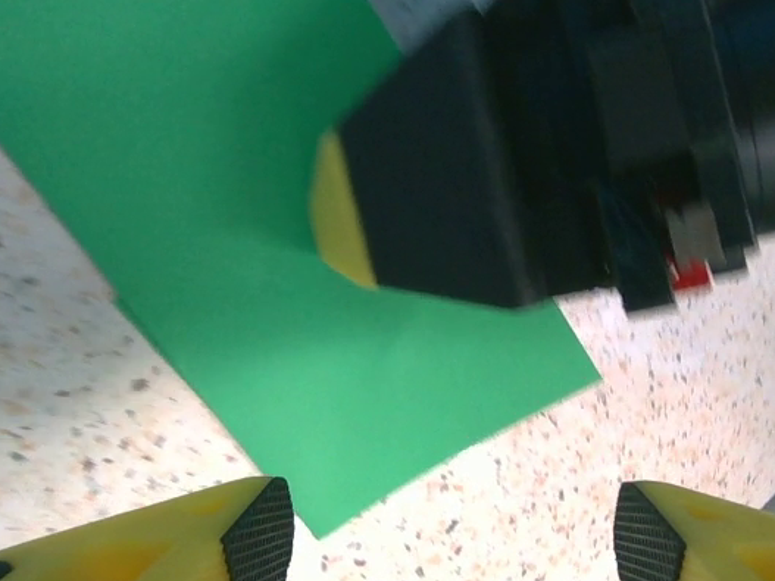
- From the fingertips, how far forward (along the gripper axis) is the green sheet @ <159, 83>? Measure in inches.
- approximately 3.7 in
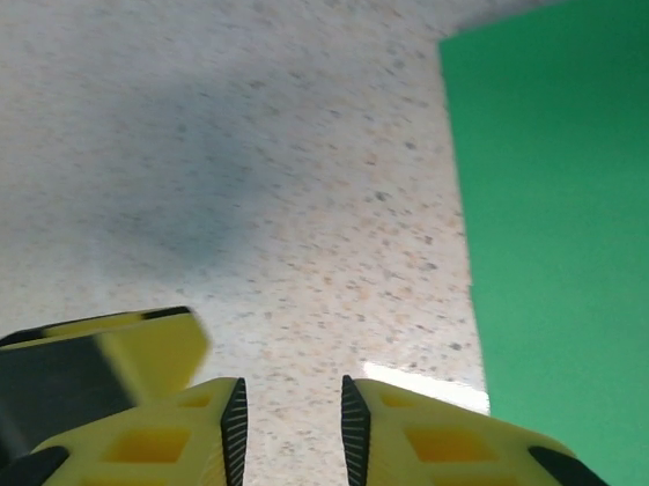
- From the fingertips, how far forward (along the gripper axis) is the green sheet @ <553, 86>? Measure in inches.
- approximately 4.1 in
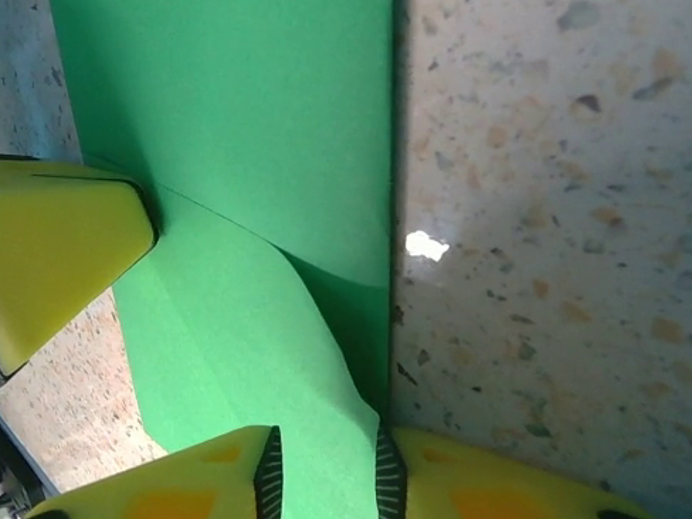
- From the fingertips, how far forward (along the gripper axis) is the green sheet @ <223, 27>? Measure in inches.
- approximately 1.0 in
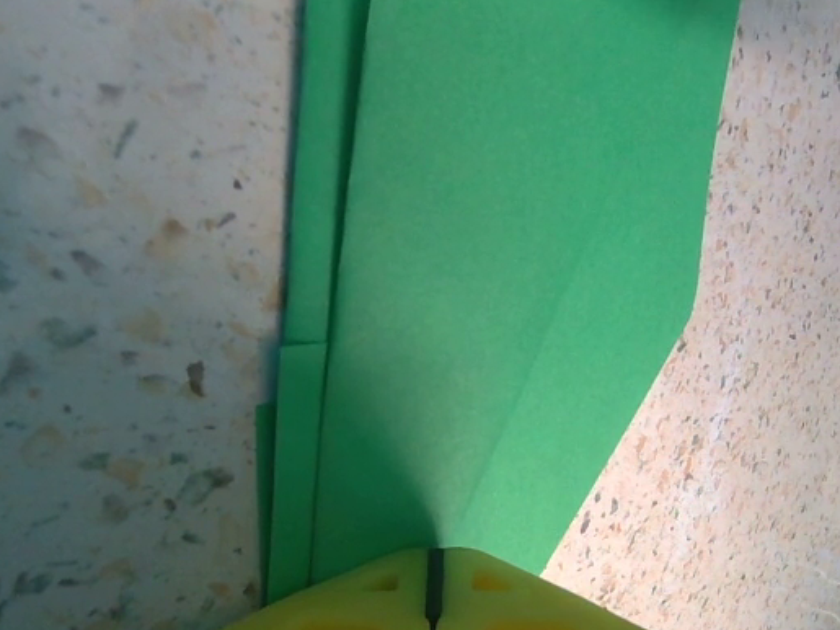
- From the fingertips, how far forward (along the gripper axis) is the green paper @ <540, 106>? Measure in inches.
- approximately 1.0 in
